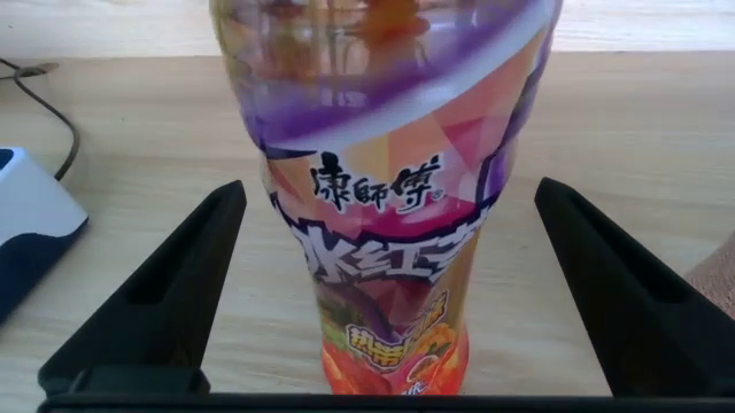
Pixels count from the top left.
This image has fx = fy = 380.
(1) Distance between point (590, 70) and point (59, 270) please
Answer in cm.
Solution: 49.0 cm
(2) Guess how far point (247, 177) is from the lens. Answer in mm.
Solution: 301 mm
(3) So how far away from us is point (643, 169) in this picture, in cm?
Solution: 27.7 cm
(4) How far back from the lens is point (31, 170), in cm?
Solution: 22.8 cm
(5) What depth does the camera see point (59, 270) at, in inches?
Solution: 9.6 in
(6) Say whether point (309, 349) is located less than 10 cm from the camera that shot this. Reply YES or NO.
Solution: NO
